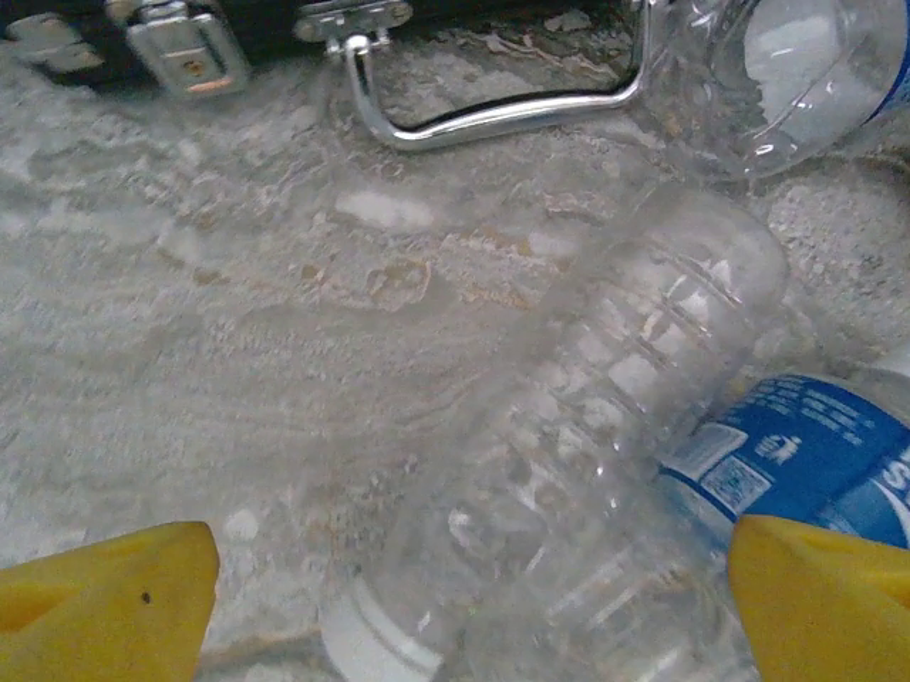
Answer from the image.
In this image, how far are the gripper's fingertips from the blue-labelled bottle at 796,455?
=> 90 millimetres
